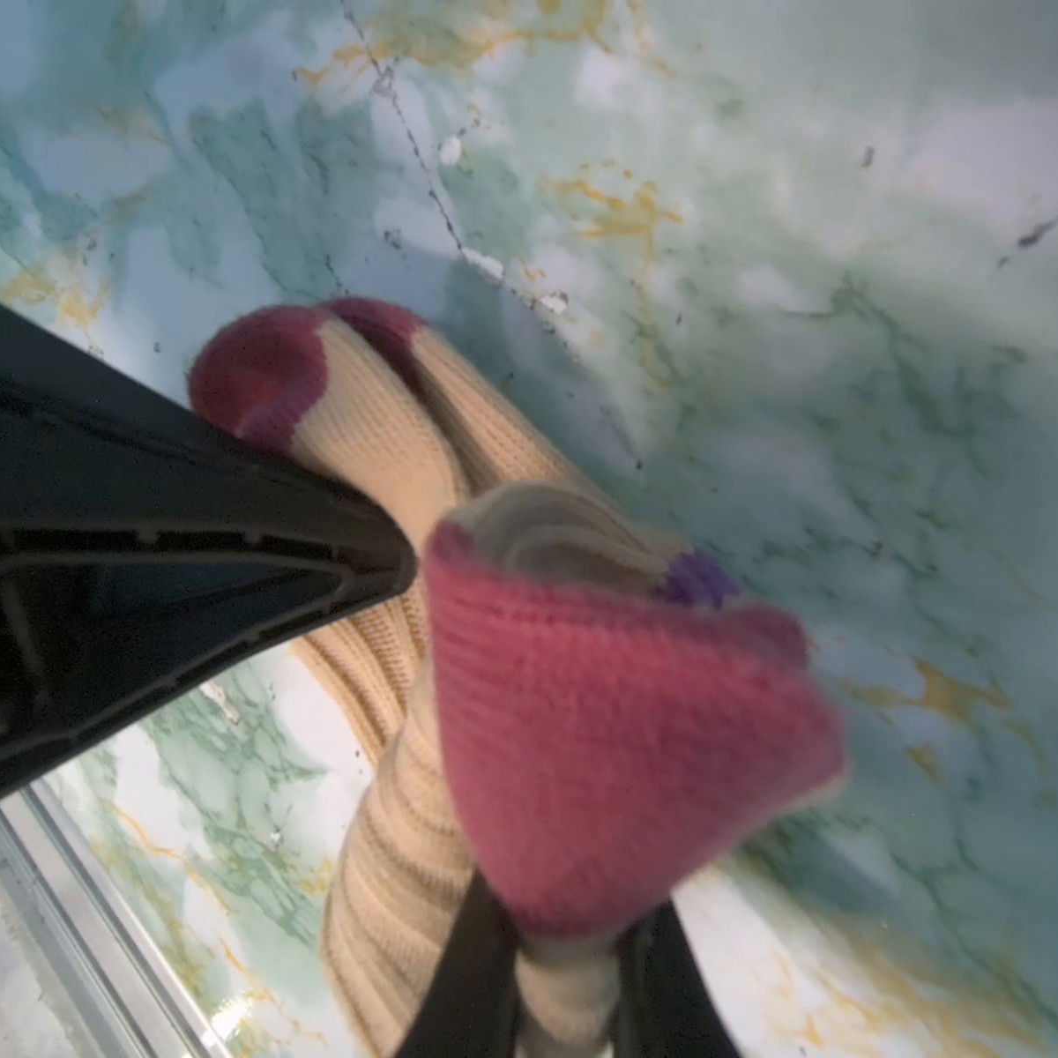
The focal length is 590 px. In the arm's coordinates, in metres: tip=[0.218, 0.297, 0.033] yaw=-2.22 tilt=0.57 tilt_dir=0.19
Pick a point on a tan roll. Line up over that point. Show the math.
Tan roll: pixel (392, 880)
Going straight down, the gripper lands at: (600, 775)
Gap right in the picture ≈ -0.022 m
Gap up in the picture ≈ -0.004 m
Picture right, in the arm's axes = (cos(yaw), sin(yaw)) = (cos(-2.22), sin(-2.22)) = (-0.605, -0.797)
Picture up, in the arm's axes = (-sin(yaw), cos(yaw)) = (0.797, -0.605)
Move = gap right × picture right + gap up × picture up = -0.022 × (-0.605, -0.797) + (-0.004) × (0.797, -0.605) = (0.010, 0.020) m
Goal = tip + move = (0.218, 0.297) + (0.010, 0.020) = (0.228, 0.317) m
Length of the move = √(0.010² + 0.020²) = 0.022 m
Lined up already (within 0.02 m)? 0.022 ≥ 0.02, so no
